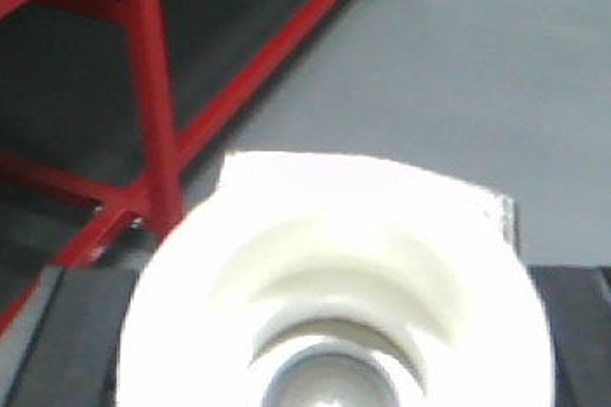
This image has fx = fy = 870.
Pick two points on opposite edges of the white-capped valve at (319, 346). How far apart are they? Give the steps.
Actual span ≈ 5.0 cm
Endpoints: (120, 346), (550, 346)
Apparent span = 550 - 120 = 430 px
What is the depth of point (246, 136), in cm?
194.7
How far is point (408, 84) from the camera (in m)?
2.121
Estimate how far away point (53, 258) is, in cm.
156.0
